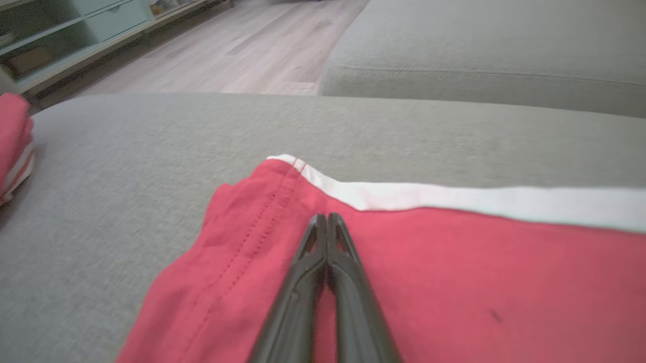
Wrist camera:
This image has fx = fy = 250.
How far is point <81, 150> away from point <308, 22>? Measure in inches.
Approx. 72.6 in
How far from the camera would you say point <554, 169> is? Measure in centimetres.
Approx. 13.5 cm
